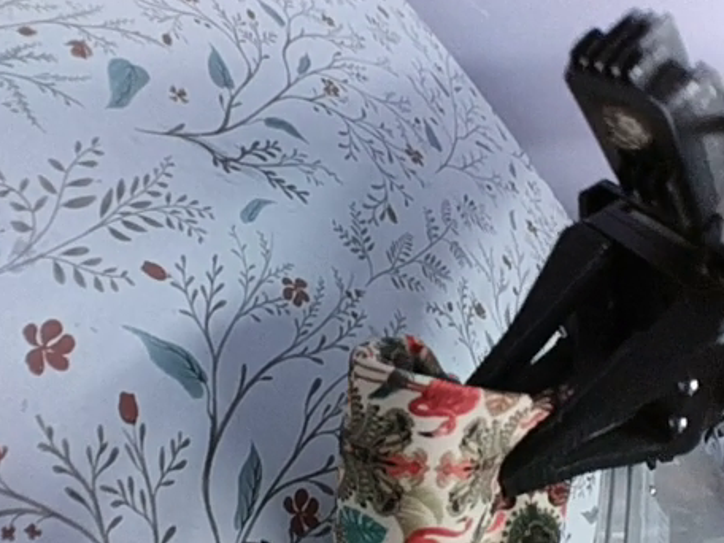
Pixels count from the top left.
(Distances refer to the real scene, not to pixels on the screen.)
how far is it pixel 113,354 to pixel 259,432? 5.5 centimetres.
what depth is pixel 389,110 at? 37.1 centimetres.
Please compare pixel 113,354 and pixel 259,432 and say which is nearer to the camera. Pixel 113,354.
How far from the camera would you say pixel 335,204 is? 26.7 centimetres.
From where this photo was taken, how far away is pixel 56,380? 13.1 centimetres.
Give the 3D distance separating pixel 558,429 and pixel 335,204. 16.4 centimetres.
